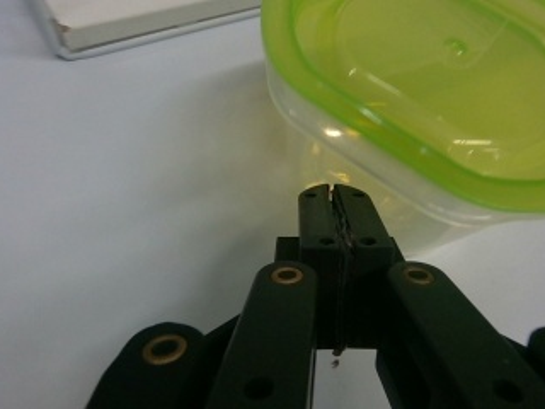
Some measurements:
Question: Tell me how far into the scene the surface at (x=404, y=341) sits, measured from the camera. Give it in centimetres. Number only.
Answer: 6.4

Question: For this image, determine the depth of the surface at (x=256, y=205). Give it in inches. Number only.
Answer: 5.3

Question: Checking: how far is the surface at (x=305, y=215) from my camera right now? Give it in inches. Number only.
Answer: 3.6

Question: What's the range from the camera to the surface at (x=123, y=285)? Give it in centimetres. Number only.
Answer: 11.6

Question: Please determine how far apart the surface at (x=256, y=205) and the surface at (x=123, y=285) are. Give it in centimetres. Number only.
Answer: 5.0

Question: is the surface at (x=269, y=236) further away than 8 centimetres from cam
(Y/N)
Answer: Y

